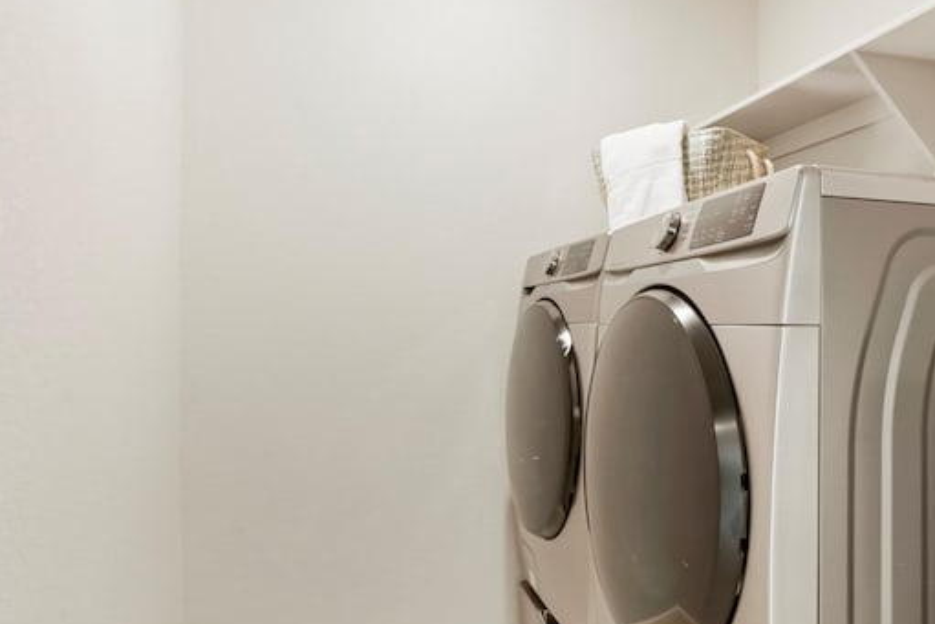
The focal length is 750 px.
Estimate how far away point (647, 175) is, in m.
1.792
